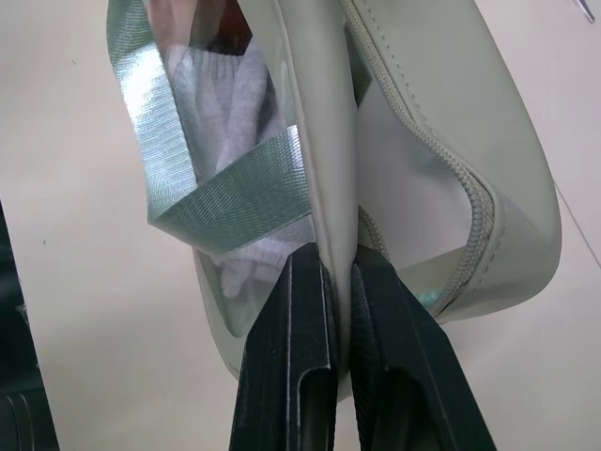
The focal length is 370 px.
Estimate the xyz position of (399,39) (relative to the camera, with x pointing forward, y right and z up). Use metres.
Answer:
(0.101, 0.028, 0.051)

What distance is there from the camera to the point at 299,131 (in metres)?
0.08

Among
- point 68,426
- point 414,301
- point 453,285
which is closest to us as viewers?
point 414,301

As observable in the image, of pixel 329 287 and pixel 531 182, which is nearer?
pixel 329 287

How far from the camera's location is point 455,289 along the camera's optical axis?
0.302 feet

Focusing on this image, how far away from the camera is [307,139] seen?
0.08 meters

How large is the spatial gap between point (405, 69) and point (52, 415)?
224 mm

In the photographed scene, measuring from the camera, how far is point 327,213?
7.6cm

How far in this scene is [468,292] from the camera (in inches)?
3.70

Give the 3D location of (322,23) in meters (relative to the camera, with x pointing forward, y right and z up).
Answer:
(0.083, 0.006, 0.046)

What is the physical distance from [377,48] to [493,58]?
4.3 cm

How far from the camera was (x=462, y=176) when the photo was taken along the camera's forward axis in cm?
8.5

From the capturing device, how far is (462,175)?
0.279 feet

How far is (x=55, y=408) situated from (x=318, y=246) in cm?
18.9

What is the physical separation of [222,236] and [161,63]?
0.295ft

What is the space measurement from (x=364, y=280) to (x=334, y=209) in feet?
0.05

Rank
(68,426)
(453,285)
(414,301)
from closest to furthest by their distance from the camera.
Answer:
(414,301)
(453,285)
(68,426)

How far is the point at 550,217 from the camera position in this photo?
9.9 cm

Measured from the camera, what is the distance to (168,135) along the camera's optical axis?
0.497 feet

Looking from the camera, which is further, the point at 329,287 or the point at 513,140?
the point at 513,140

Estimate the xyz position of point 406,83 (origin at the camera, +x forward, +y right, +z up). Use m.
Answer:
(0.097, 0.029, 0.037)

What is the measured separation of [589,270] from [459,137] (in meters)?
0.28

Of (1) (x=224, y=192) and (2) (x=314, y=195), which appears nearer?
(2) (x=314, y=195)
